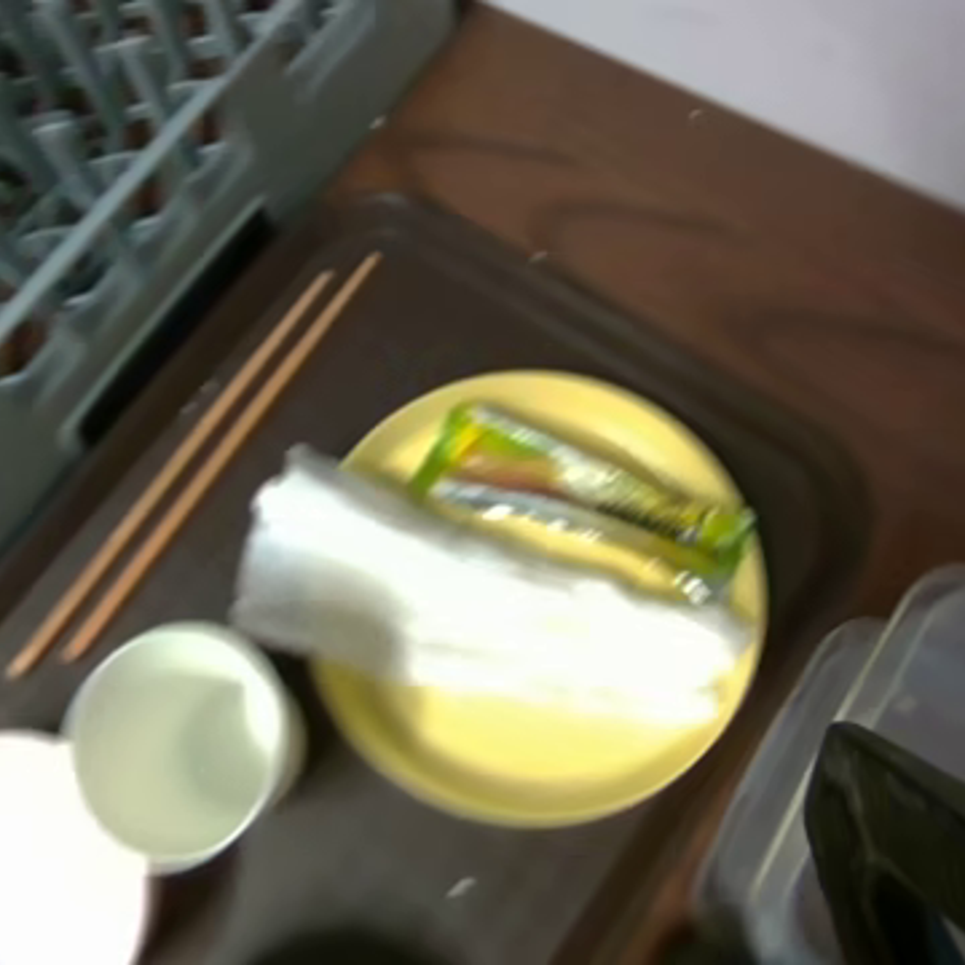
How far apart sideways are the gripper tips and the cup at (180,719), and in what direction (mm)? Should be 72 mm left.
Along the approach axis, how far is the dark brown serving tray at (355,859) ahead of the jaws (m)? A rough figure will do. 0.18 m or so.
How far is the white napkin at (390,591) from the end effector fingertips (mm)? Estimated at 267 mm.
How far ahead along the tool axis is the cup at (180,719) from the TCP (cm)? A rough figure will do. 19 cm or so.
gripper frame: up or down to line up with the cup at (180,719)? In gripper coordinates, the vertical direction toward the cup at (180,719) is down.
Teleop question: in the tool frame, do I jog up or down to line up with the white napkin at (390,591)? For pointing at the white napkin at (390,591), the required vertical shift in the gripper's own frame is down.
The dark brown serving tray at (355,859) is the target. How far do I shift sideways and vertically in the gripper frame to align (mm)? Move the gripper 6 mm left and 212 mm down.
